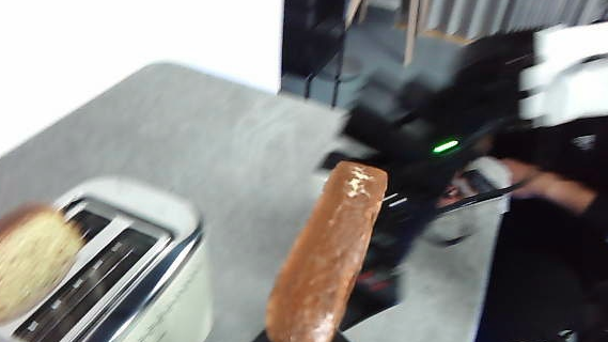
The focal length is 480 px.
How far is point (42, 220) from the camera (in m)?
0.410
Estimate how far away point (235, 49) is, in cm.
140.8
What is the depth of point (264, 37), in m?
1.553
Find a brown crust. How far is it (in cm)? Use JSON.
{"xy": [320, 291], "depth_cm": 10.8}
